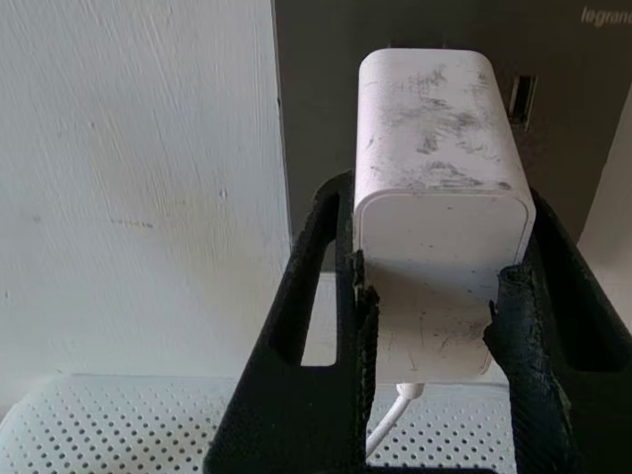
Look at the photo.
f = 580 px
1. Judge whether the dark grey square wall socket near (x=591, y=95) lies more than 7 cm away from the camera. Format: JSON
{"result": true}
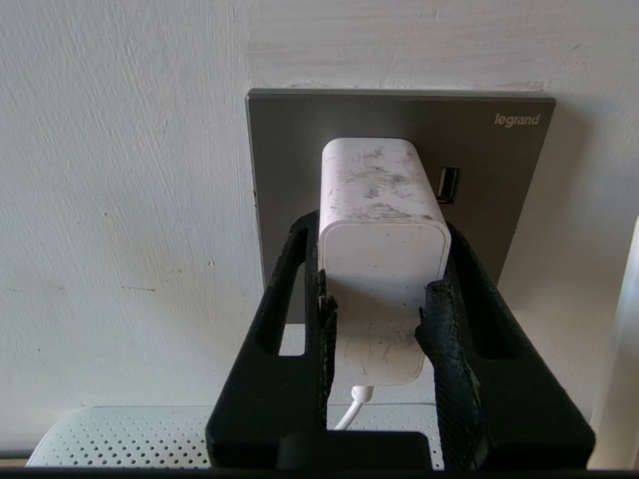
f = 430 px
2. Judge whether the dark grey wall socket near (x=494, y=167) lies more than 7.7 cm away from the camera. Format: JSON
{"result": true}
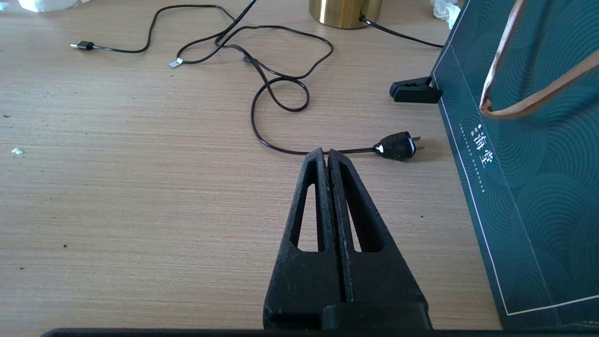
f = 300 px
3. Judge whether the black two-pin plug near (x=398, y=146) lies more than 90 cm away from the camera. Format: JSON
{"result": false}
